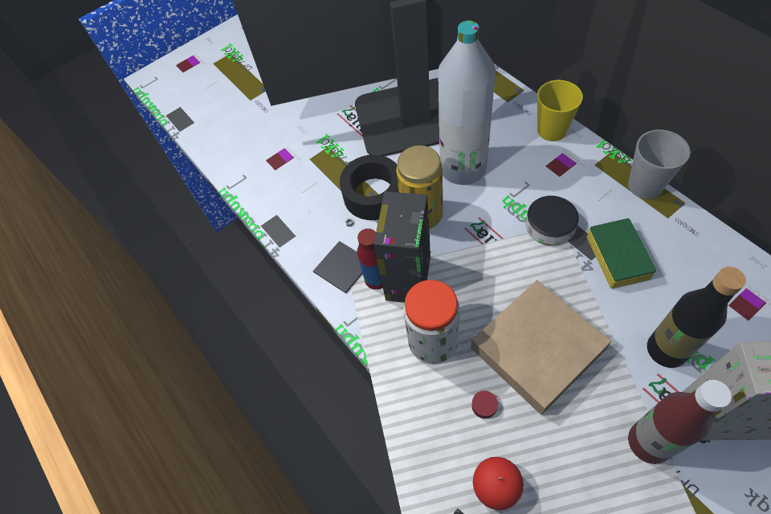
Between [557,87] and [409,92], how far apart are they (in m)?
0.273

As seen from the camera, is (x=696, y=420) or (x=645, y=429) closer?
(x=696, y=420)

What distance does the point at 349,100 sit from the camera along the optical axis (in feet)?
3.943

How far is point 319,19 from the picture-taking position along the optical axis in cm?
92.6

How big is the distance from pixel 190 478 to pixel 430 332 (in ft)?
1.138

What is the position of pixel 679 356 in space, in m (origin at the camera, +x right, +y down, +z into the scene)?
(0.421, 0.143, 0.822)

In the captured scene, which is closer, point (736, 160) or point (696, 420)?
point (696, 420)

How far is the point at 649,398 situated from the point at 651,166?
0.367 m

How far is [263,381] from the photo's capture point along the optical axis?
158.2 cm

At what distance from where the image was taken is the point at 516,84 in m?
1.180

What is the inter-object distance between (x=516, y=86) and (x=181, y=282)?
3.781 feet

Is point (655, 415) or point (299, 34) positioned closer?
point (655, 415)

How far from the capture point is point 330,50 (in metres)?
0.980

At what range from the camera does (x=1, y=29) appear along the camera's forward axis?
2116 mm

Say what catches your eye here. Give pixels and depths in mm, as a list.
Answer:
- cup (556, 100): 1085 mm

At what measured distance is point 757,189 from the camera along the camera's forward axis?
1.059 m

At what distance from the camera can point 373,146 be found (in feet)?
3.674

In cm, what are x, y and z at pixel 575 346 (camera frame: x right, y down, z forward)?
(28.1, 13.3, 85.2)
